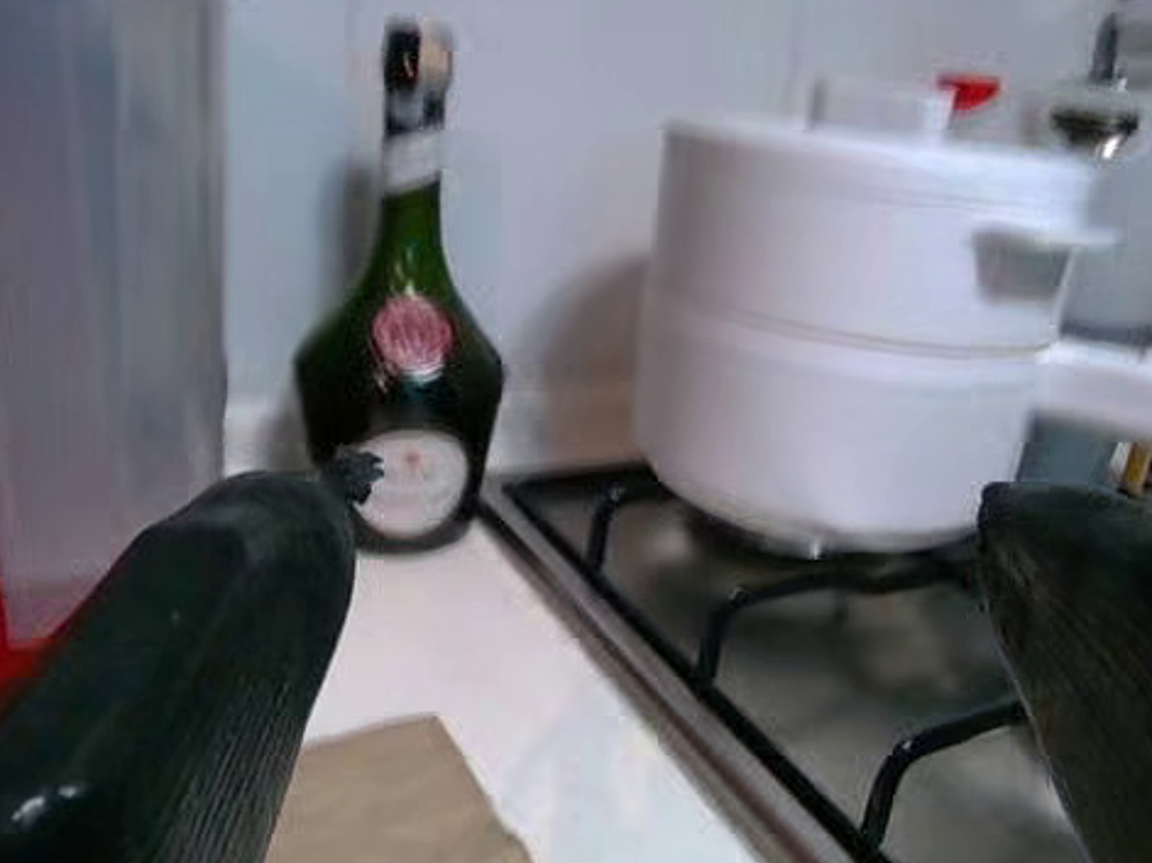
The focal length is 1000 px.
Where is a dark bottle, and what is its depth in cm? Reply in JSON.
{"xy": [402, 372], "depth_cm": 44.1}
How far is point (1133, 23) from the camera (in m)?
0.734
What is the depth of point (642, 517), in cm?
51.4
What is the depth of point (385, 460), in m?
0.444
